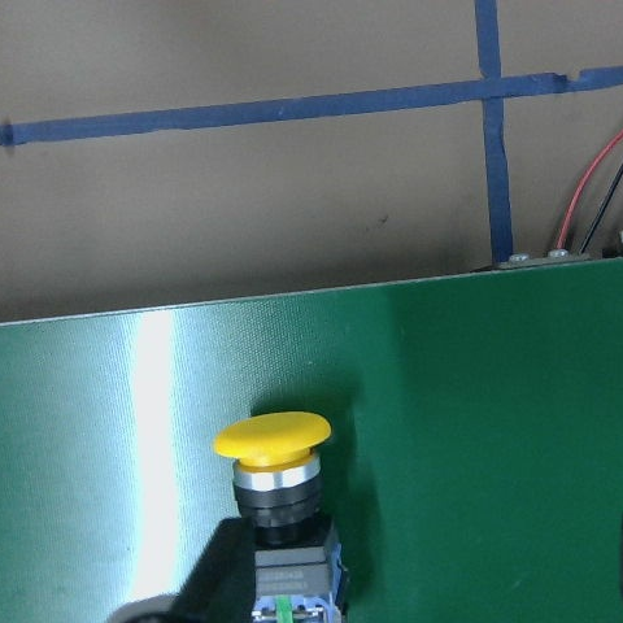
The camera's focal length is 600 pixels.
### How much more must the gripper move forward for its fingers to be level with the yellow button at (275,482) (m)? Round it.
0.04 m.

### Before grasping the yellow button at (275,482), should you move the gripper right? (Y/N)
N.

